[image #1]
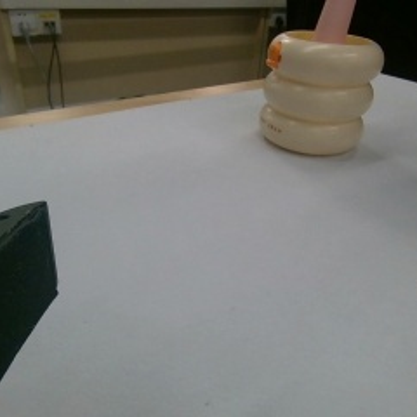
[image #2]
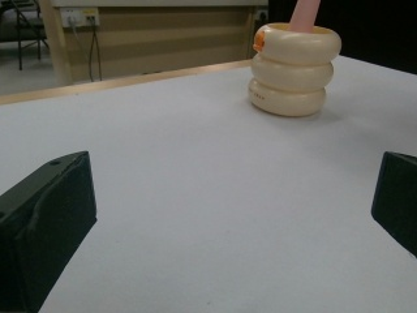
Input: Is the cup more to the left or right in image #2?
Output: right
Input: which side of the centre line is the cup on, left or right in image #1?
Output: right
